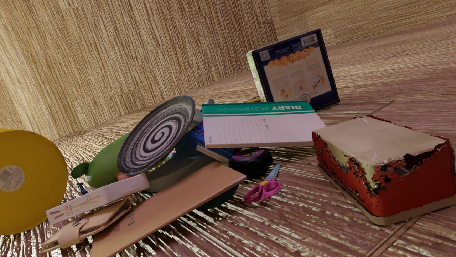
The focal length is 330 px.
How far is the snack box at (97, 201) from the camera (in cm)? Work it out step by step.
Opposite edges: (47, 217), (147, 179)
Actual span ≈ 17.1 cm
Apparent span = sqrt((147 - 47)^2 + (217 - 179)^2) = 107 px
Depth = focal length * actual span / apparent span = 330 * 17.1 / 107 = 52.7 cm
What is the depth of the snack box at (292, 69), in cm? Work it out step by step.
Opposite edges: (256, 88), (330, 64)
Actual span ≈ 18.0 cm
Apparent span = sqrt((330 - 256)^2 + (88 - 64)^2) = 78 px
Depth = focal length * actual span / apparent span = 330 * 18.0 / 78 = 76.2 cm
